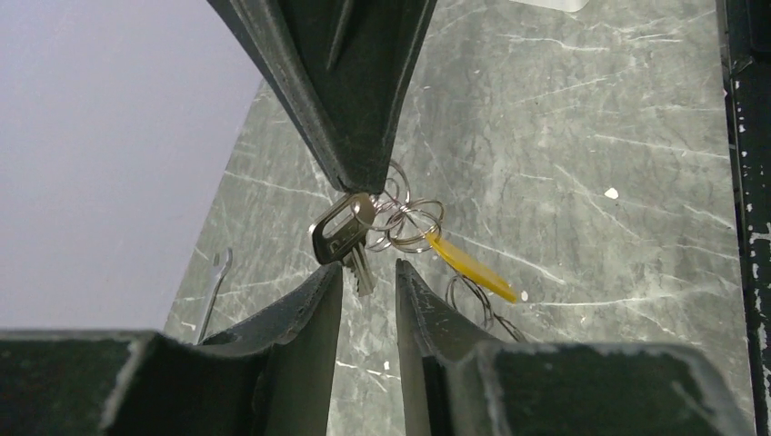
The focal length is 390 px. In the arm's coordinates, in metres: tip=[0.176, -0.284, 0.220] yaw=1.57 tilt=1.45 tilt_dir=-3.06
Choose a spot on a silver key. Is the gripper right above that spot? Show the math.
Silver key: at (339, 238)
Where the gripper would land: (368, 266)
Gap right in the image ≈ 0.008 m (measured in the arm's xy plane; from this camera angle, the point appears left of the landing spot)
Gap up in the image ≈ -0.001 m
Image right, in the arm's axes = (cos(yaw), sin(yaw)) = (cos(1.57), sin(1.57)) = (0.001, 1.000)
Image up, in the arm's axes = (-sin(yaw), cos(yaw)) = (-1.000, 0.001)
Move = gap right * image right + gap up * image up = 0.008 * (0.001, 1.000) + (-0.001) * (-1.000, 0.001) = (0.001, 0.008) m
New position = tip + move = (0.176, -0.284) + (0.001, 0.008) = (0.177, -0.276) m
Distance to move = sqrt(0.001^2 + 0.008^2) = 0.008 m
Lined up (within 0.02 m)? 0.008 < 0.02, so yes
